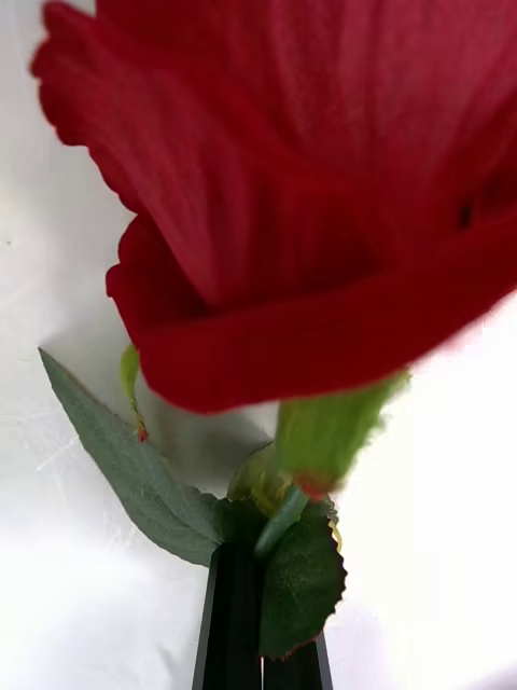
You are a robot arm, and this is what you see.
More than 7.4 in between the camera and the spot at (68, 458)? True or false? False
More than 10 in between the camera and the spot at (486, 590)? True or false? False
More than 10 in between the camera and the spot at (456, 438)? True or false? False
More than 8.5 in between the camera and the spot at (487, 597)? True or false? False
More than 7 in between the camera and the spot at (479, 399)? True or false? False
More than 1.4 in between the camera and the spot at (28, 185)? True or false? True
